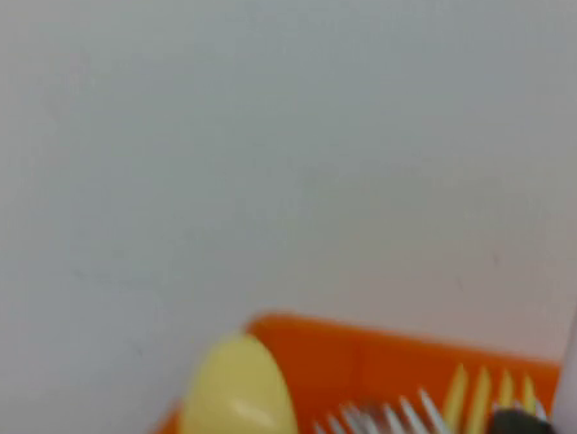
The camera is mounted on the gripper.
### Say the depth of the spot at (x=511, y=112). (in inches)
About 10.9 inches.

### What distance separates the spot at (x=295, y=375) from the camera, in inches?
About 10.4 inches.

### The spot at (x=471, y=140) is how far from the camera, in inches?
About 11.1 inches.

